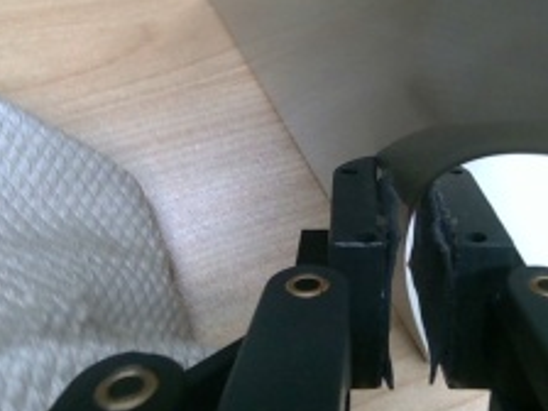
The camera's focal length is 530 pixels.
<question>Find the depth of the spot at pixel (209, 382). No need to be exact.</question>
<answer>About 7 cm</answer>
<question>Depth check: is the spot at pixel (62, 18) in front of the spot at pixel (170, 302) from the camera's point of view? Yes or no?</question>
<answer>No</answer>
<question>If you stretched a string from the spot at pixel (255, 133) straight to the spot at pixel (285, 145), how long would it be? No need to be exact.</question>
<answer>About 1 cm</answer>
